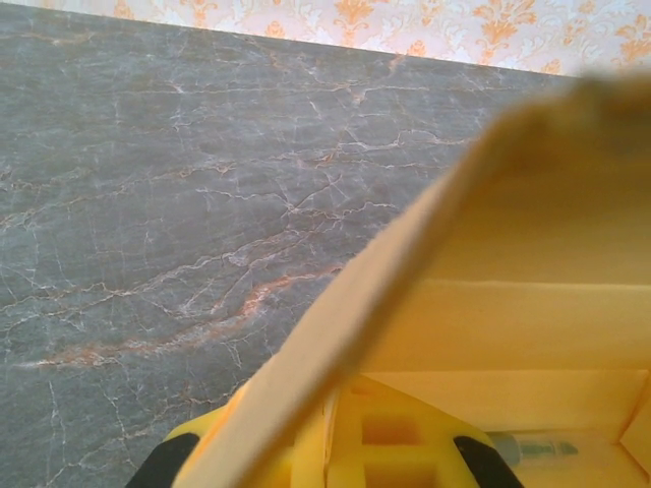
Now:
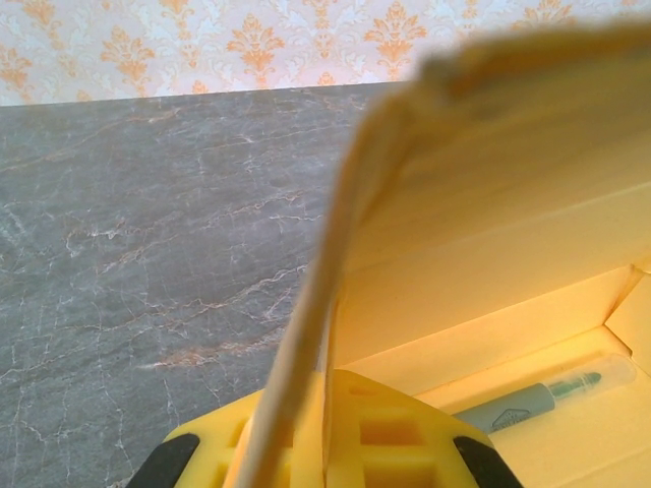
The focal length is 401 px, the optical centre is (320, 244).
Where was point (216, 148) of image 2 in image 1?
[138, 94]
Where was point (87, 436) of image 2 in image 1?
out of view
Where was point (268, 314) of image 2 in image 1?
[184, 308]
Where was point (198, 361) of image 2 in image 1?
[96, 361]
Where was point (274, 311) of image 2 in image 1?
[192, 305]
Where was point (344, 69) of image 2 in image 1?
[296, 22]
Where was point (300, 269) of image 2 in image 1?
[226, 258]
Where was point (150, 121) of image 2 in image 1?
[54, 42]
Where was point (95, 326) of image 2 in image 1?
out of view
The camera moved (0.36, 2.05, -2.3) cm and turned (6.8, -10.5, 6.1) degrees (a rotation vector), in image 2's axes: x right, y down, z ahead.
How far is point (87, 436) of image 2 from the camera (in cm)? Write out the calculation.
Same point in image 1: out of view, so can't triangulate
Estimated depth ≈ 17.7 cm
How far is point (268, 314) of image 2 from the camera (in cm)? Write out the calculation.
Same point in image 1: (184, 308)
Lens distortion: small
Without the rotation = (184, 308) rotated by (-6.8, 10.5, -6.1) degrees = (269, 364)
Disparity in y = 364 - 314 = 50 px
Pixels from centre = 364 - 244 = 120 px
Depth = (focal length * move down - pixels from centre * move ahead) / disparity = (401 * 2.05 - 120 * (-2.3)) / 50 = (822.05 - (-276)) / 50 = 1098.05 / 50 = 22.0 cm
